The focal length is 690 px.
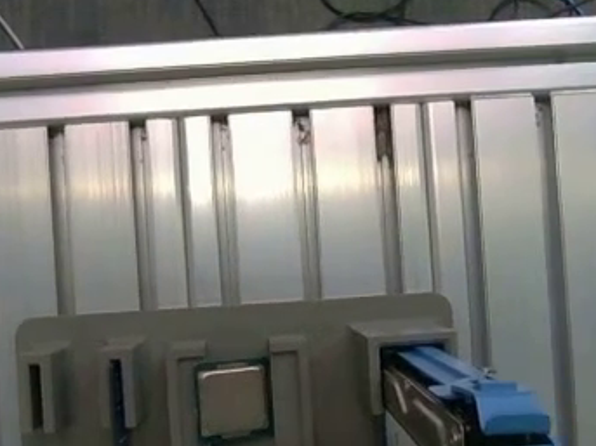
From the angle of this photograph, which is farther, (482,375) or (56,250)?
(56,250)

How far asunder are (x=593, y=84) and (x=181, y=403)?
0.832ft

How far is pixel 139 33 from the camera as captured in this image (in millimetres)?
1193

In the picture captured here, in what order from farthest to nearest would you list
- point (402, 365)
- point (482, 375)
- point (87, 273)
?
point (87, 273) > point (402, 365) > point (482, 375)

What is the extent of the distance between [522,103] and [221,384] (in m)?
0.200

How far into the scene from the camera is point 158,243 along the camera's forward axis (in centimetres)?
33.4

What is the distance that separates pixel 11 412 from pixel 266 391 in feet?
0.411

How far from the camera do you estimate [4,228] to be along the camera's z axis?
1.085 ft

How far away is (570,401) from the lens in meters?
0.340

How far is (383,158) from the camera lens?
351 mm

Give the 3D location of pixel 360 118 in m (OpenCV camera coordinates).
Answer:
(0.030, -0.051, 0.343)

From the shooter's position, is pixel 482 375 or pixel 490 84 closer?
pixel 482 375

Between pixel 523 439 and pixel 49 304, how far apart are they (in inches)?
9.27

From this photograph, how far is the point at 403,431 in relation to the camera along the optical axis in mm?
250

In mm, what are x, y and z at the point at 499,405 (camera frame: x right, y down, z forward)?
(52, 47, 177)

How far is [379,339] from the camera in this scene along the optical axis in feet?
0.957

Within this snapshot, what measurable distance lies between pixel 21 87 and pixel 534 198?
261mm

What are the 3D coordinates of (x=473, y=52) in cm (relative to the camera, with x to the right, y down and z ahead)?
(8.7, -8.4, 34.7)

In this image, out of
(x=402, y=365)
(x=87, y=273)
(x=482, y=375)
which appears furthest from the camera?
(x=87, y=273)

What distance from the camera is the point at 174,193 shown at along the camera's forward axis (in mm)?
336

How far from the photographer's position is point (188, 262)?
335 mm

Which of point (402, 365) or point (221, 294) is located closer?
point (402, 365)

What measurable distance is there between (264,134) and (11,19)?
102.0cm
